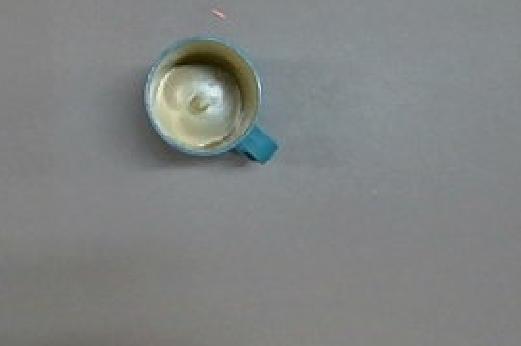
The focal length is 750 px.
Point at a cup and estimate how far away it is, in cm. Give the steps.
Position in the image: (202, 87)
Opposite edges: (150, 119), (260, 92)
Span in pixels = √((260 - 150)² + (119 - 92)²) = 113 px
True span ≈ 8.9 cm
Distance from the camera = focal length · true span / span in pixels = 750 · 8.9 / 113 = 59.1 cm
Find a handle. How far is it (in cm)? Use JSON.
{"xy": [258, 145], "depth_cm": 57.6}
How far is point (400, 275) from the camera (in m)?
0.627
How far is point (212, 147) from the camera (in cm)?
58.2
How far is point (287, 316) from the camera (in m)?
0.628
